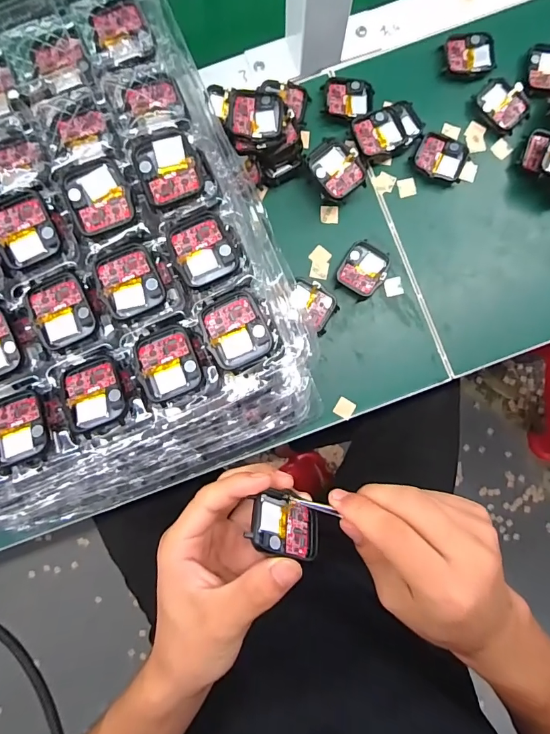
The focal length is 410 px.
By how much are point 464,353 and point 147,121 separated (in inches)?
12.04

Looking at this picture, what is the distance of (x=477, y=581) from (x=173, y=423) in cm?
19.5

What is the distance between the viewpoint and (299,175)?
372mm

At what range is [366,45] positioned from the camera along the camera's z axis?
377mm

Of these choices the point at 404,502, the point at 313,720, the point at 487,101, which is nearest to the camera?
the point at 404,502

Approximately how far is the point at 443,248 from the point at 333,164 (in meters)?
0.122

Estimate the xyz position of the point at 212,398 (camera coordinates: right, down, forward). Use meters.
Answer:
(-0.040, 0.021, 0.268)

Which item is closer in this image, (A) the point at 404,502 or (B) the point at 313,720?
(A) the point at 404,502

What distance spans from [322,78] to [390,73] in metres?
0.063

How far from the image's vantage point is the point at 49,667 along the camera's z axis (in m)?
0.982

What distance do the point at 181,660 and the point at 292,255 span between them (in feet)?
1.008

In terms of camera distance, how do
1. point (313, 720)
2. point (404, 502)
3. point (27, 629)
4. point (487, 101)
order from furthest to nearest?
point (27, 629)
point (487, 101)
point (313, 720)
point (404, 502)

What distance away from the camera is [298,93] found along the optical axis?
368 millimetres

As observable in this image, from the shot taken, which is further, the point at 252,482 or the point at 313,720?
the point at 313,720

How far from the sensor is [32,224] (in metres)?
0.262

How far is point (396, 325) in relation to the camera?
0.366 meters

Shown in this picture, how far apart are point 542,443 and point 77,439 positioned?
1.169 metres

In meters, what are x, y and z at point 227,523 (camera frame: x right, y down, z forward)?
(-0.033, 0.108, 0.285)

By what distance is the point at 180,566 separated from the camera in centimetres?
25.0

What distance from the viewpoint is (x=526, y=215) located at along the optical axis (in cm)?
37.0

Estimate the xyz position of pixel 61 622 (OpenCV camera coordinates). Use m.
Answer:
(-0.520, 0.621, 1.009)

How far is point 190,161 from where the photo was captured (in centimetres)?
26.1

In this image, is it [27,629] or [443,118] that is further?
[27,629]
